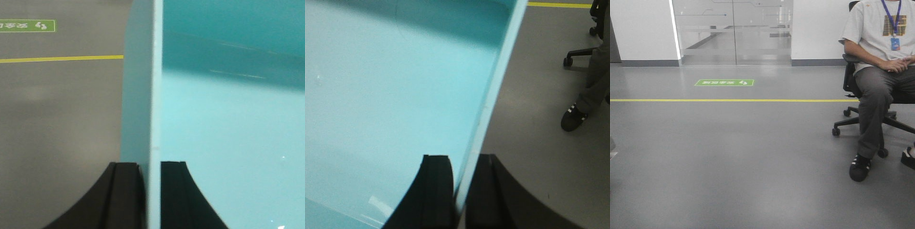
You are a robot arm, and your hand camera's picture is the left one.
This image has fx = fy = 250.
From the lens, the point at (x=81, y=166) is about 149.3 cm away.
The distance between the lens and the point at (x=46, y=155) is 116.3 cm.
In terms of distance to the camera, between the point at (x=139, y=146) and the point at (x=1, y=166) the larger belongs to the point at (x=1, y=166).
